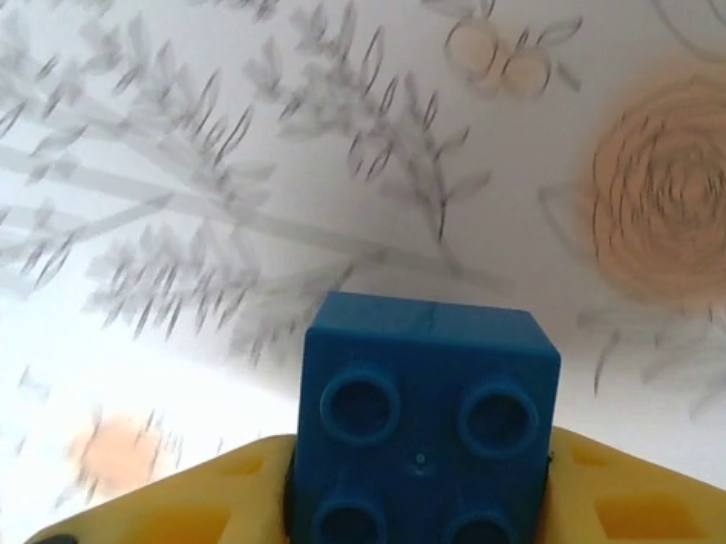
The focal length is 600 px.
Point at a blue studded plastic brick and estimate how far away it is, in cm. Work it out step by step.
Position in the image: (426, 397)
Edges: (299, 424), (548, 450)
Size in the image = √((548 - 299)² + (450 - 424)²) = 250 px
Actual size ≈ 3.2 cm
Depth = focal length · actual size / size in the image = 600 · 3.2 / 250 = 7.7 cm
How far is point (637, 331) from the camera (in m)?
0.113
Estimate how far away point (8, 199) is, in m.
0.106
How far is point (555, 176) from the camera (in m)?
0.108
